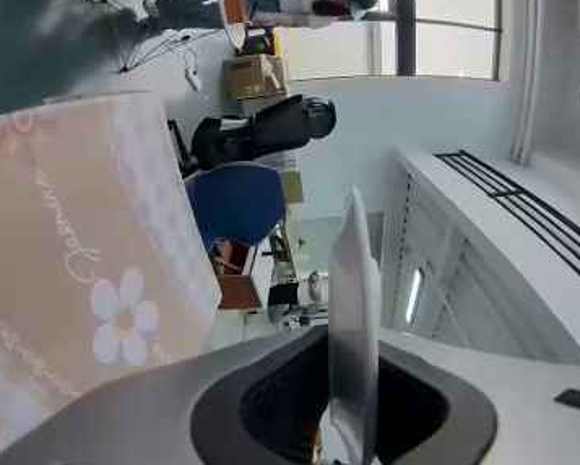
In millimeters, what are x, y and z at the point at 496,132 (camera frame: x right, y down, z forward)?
(3486, -1674, 3067)

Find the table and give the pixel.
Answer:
[2,265]

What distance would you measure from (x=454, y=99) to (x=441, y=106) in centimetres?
25.2

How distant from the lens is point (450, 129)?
3186mm

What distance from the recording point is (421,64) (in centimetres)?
289.9

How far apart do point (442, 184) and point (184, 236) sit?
261.3cm

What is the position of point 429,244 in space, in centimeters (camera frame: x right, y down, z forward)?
(195.6, 20.4, 311.0)

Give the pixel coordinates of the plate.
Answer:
(350, 299)

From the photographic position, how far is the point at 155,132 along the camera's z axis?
480 mm

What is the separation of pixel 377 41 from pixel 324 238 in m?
3.456

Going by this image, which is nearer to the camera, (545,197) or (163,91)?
(163,91)

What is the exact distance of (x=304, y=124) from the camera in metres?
1.155

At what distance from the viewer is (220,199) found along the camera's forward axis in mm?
1161

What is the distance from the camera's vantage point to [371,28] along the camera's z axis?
2.733 meters

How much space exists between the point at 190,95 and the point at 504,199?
3378mm

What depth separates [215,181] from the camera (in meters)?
1.112

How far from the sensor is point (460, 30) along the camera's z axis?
2.464 meters

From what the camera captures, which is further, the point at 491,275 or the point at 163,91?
the point at 491,275

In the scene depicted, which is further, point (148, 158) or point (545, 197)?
point (545, 197)
